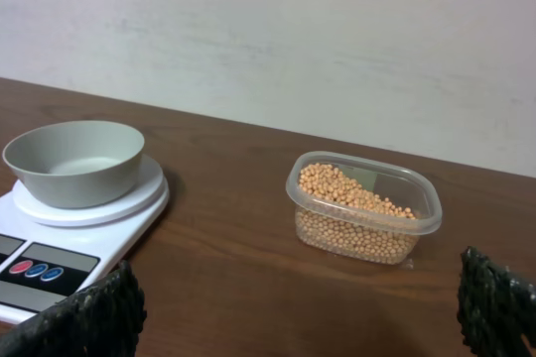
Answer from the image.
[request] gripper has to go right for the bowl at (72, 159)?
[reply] No.
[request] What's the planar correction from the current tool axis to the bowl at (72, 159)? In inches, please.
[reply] Left by 9.8 inches, down by 2.4 inches.
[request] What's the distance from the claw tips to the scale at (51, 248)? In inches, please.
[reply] ~11.2 inches.
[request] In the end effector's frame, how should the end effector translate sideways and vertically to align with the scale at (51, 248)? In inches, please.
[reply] Left by 8.4 inches, down by 4.1 inches.
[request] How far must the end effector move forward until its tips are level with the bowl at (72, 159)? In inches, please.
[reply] ~10.3 inches.
